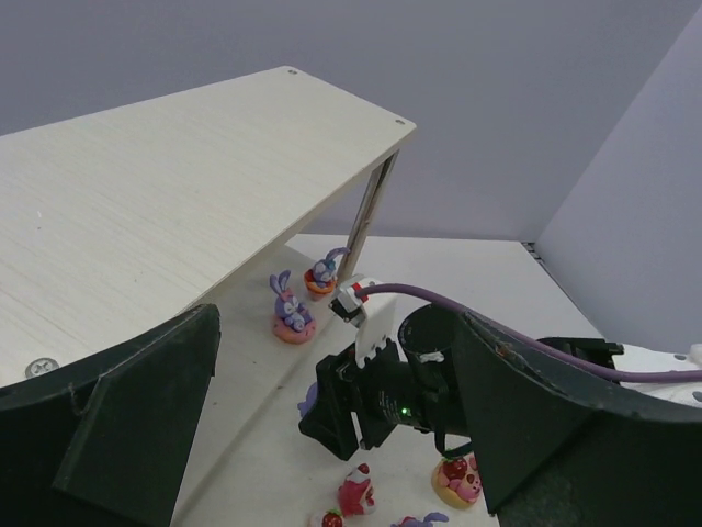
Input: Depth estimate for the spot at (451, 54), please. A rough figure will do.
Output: Around 29 in.
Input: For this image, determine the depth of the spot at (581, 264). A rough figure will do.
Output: Its depth is about 41 in.
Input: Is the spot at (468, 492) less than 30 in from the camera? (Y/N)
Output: Y.
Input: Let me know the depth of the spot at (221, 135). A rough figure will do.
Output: It's about 15 in away.
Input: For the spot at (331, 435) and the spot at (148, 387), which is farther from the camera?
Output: It would be the spot at (331, 435).
